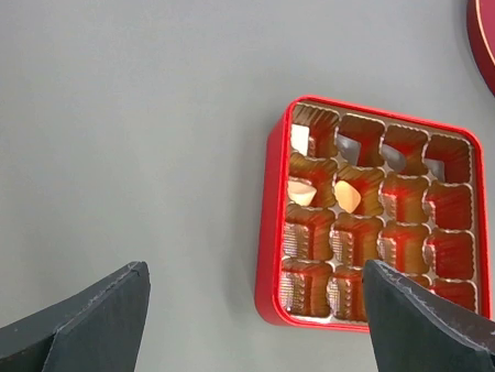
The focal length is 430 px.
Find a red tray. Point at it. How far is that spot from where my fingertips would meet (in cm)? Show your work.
Where the fingertips would meet: pixel (254, 272), depth ~ 14.9 cm
Red tray: pixel (416, 174), depth ~ 39.3 cm
Ahead = object depth - fingertip depth = 39.3 - 14.9 = 24.4 cm
Right of the fingertips ~ 15.0 cm
Down from the fingertips ~ -5.8 cm
Distance = sqrt(ahead**2 + right**2 + down**2) = sqrt(24.4**2 + 15.0**2 + (-5.8)**2) = 29.2 cm
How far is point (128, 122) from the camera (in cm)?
36.5
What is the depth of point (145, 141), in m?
0.365
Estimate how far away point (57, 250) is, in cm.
32.8
